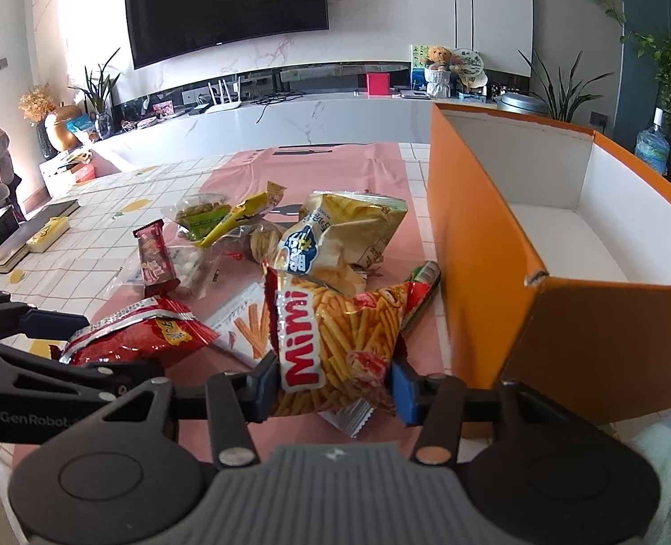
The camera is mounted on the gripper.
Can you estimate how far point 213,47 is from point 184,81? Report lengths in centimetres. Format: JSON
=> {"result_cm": 30}
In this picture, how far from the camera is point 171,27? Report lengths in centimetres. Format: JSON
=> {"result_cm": 138}
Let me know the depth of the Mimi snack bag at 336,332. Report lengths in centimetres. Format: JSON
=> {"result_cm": 12}
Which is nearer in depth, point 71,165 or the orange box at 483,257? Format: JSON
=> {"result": "orange box at 483,257"}
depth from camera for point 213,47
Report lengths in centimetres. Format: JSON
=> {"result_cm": 156}
